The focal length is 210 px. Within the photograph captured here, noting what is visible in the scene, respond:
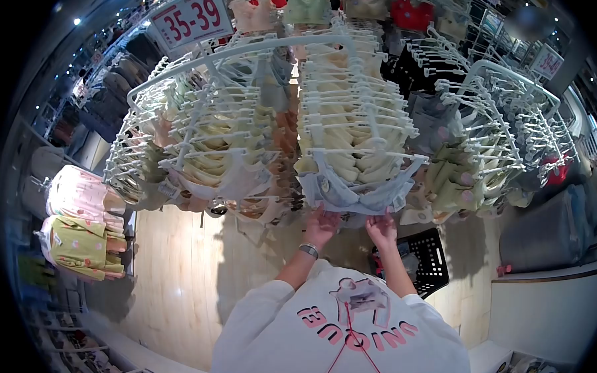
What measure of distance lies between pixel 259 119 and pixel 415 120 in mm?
510

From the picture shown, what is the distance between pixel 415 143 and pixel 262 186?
1.783ft

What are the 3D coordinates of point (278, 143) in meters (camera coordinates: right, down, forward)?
(-0.095, -0.202, 0.936)

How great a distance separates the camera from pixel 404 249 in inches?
49.42

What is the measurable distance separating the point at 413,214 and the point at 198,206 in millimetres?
1028

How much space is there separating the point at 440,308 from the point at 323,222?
56.81 inches

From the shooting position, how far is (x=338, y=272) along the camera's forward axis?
450 mm

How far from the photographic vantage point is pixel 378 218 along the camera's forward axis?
60.2cm

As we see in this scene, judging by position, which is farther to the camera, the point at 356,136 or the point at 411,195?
the point at 411,195

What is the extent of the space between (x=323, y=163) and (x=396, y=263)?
337mm

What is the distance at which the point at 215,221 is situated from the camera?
163.5 centimetres

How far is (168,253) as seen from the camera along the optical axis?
1596mm

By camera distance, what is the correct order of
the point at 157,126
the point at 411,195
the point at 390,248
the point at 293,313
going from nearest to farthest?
the point at 293,313 → the point at 390,248 → the point at 157,126 → the point at 411,195

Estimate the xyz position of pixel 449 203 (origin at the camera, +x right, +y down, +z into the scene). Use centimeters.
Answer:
(46.0, 4.9, 50.0)

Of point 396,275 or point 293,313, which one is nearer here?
point 293,313

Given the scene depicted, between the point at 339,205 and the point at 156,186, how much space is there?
600 mm

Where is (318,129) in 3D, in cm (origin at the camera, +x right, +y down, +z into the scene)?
(4.4, -12.7, 44.2)

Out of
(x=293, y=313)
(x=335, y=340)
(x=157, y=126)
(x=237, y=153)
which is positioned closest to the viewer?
(x=335, y=340)

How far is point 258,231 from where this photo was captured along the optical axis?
5.177 ft

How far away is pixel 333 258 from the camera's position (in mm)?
1439

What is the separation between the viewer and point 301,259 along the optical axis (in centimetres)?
52.3

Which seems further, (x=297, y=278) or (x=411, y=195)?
(x=411, y=195)

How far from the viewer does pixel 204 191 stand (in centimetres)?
52.0
